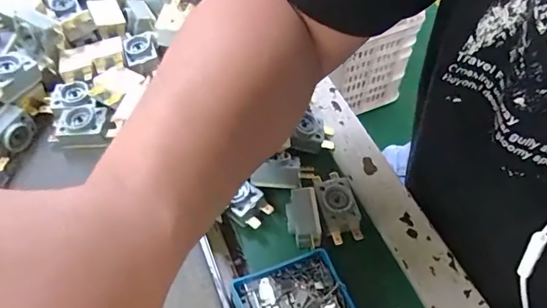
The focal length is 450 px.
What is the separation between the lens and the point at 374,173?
0.37m

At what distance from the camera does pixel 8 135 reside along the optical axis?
330 mm

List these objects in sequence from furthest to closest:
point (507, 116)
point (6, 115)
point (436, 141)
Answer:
point (6, 115) > point (436, 141) > point (507, 116)

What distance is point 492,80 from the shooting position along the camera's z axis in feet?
0.86

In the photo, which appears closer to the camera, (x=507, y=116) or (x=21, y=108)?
(x=507, y=116)

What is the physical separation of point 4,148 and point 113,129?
0.271 ft

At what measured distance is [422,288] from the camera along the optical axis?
31.7 cm

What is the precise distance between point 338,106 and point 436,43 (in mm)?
148

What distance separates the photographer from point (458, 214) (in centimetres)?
31.8

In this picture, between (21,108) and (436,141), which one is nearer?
(436,141)

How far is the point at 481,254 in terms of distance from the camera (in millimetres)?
314

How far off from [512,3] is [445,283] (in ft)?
0.62

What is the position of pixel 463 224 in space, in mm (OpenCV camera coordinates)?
(134, 50, 319)

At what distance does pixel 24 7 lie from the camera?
0.38m

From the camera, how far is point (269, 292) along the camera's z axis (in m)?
0.30

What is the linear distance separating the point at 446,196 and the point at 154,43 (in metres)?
0.27

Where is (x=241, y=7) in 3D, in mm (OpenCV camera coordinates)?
(-19, -85, 255)

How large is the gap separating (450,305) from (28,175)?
32.3 cm

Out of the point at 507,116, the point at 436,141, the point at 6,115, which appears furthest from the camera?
the point at 6,115

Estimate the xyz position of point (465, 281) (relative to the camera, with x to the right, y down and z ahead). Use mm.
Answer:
(135, 90, 319)

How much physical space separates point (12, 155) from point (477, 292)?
1.171ft

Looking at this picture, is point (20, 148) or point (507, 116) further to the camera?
point (20, 148)

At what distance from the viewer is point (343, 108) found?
40.8 cm
